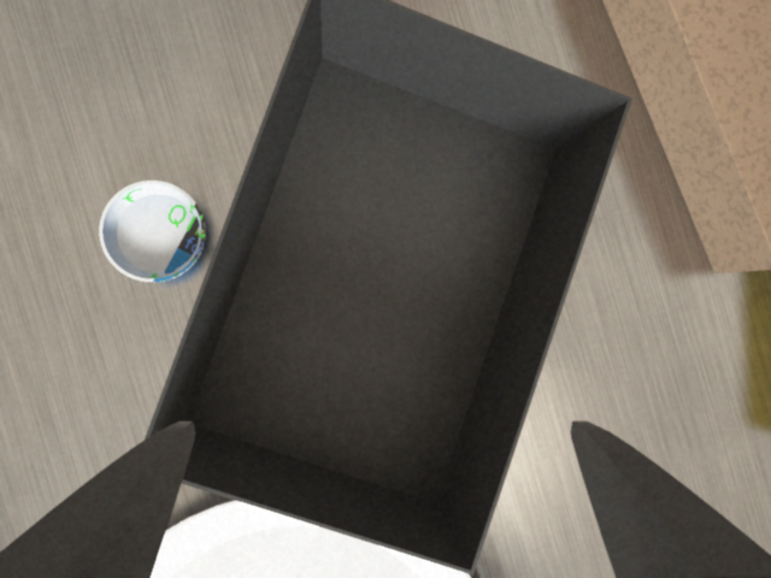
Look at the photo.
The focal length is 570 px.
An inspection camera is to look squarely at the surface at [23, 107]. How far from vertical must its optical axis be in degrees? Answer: 0 degrees
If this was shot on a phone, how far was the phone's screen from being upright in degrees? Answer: 84 degrees
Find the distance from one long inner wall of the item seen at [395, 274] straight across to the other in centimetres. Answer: 15 cm
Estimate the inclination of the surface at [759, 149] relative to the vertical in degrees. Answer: 90 degrees
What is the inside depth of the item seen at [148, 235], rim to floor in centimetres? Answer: 1 cm
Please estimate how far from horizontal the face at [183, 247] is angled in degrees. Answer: 0 degrees
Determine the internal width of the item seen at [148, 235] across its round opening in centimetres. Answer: 5 cm
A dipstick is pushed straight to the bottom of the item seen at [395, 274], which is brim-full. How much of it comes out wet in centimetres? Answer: 9 cm
